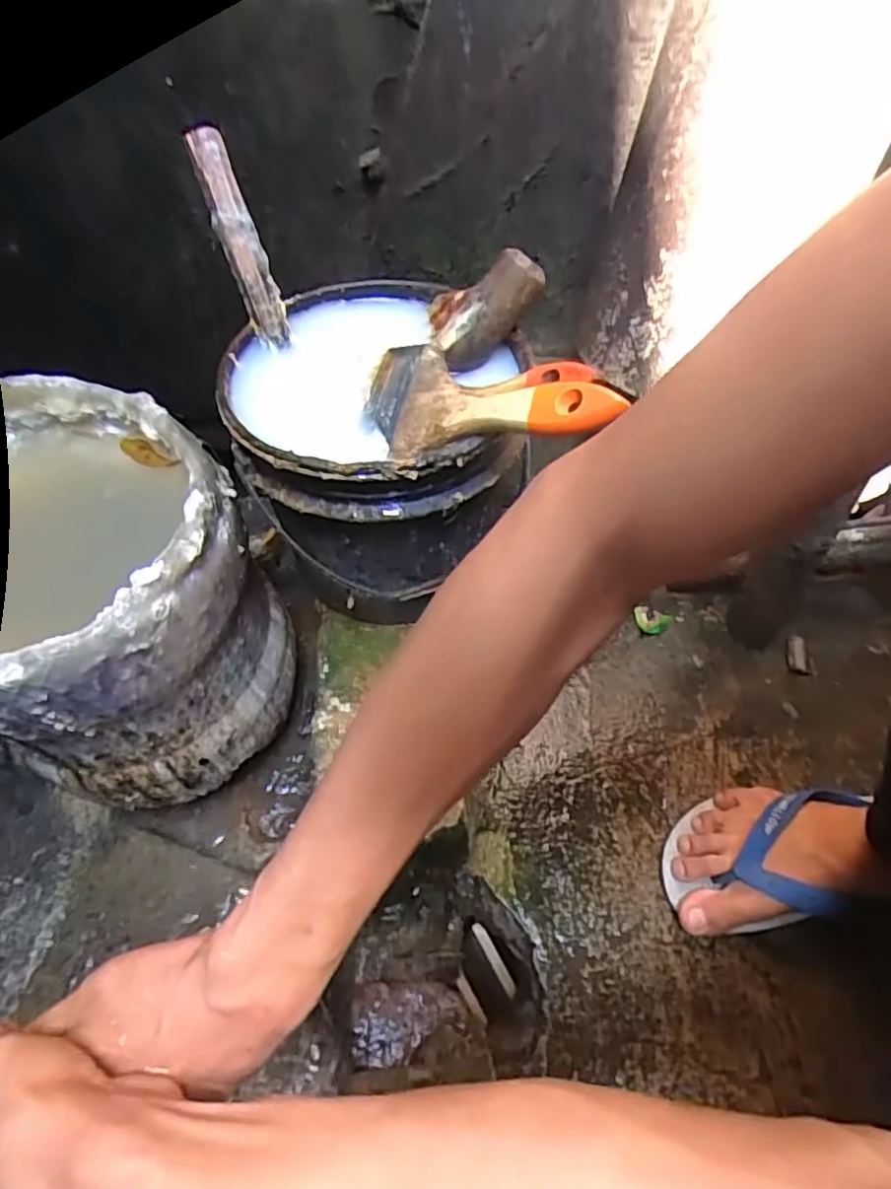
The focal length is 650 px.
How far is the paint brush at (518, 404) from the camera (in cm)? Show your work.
Opposite edges: (378, 431), (622, 390)
True size across the line of sight ~ 13.9 cm
Apparent size = sqrt((622 - 378)**2 + (431 - 390)**2) = 247 px
Distance from the camera = focal length * true size / apparent size = 650 * 13.9 / 247 = 36.6 cm
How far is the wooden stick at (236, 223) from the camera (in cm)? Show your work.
Opposite edges: (196, 127), (279, 347)
True size across the line of sight ~ 15.3 cm
Apparent size = sqrt((279 - 196)**2 + (347 - 127)**2) = 235 px
Distance from the camera = focal length * true size / apparent size = 650 * 15.3 / 235 = 42.3 cm
